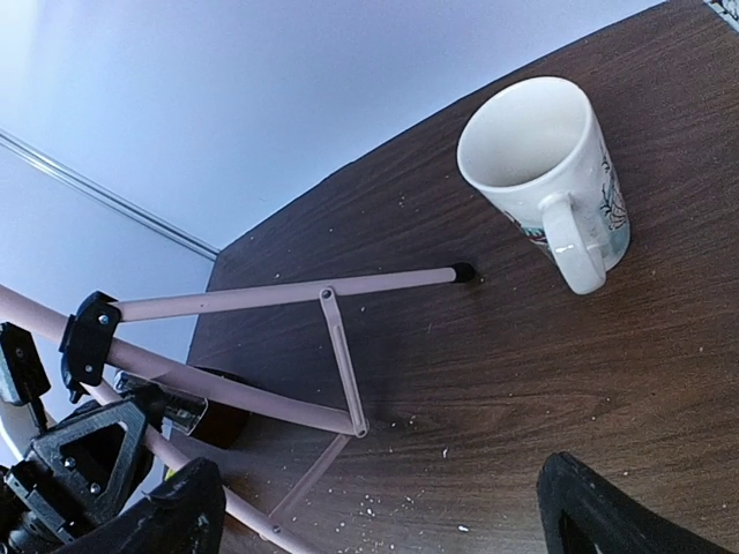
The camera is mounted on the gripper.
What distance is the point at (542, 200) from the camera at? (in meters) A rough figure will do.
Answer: 0.20
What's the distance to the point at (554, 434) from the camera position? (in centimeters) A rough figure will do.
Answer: 25
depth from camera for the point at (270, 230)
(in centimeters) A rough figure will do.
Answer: 77
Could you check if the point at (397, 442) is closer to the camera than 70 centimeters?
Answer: yep
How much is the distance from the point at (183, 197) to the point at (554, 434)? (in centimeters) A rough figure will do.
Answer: 85
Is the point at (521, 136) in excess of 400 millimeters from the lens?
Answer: nope
